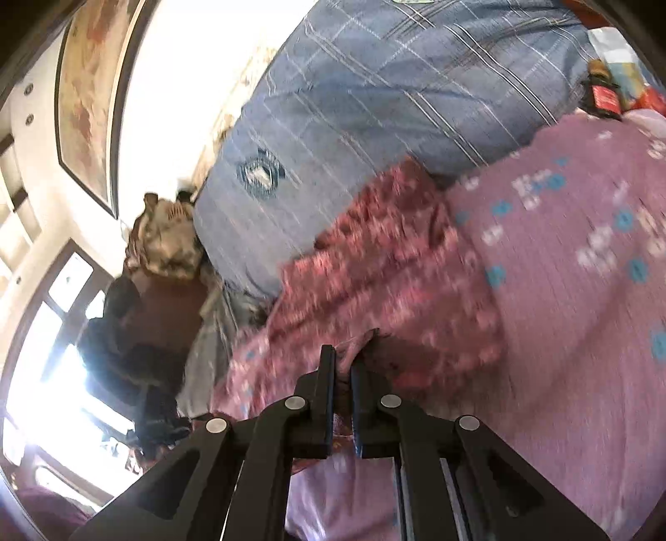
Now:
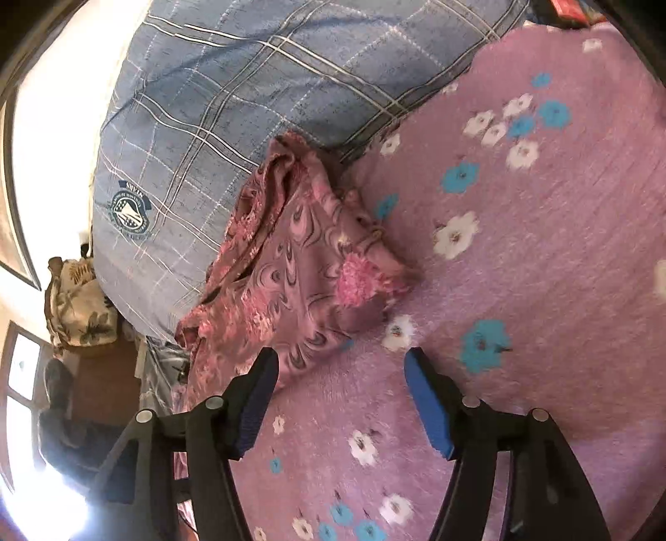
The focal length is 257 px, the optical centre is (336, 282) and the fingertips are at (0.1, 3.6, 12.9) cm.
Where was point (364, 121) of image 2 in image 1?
[458, 163]
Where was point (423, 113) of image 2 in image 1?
[495, 168]
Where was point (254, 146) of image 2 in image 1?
[384, 160]
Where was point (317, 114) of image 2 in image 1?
[430, 151]
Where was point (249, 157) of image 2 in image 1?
[379, 166]
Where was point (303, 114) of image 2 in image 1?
[421, 149]
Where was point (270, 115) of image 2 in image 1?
[400, 142]
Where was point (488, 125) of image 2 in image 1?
[523, 183]
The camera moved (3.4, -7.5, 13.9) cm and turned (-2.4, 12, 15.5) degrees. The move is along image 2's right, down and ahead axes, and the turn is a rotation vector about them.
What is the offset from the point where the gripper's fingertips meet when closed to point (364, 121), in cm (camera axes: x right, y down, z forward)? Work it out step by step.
Match in image 1: (458, 163)
Lens distortion: too large to triangulate
Depth: about 22.7 cm
Right of the camera: about 2.8 cm
Down from the camera: about -16.7 cm
Offset = (right, down, depth) - fingertips = (2.8, -16.7, 22.7) - (0.1, 3.6, 12.9) = (2.7, -20.3, 9.8) cm
Between the fingers? no
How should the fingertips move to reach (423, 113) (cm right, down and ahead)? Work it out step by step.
Match in image 1: (495, 168)
Lens distortion: too large to triangulate
Depth: about 17.1 cm
Right of the camera: about 7.2 cm
Down from the camera: about -14.2 cm
Offset = (right, down, depth) - fingertips = (7.2, -14.2, 17.1) - (0.1, 3.6, 12.9) = (7.1, -17.8, 4.2) cm
Between the fingers? no
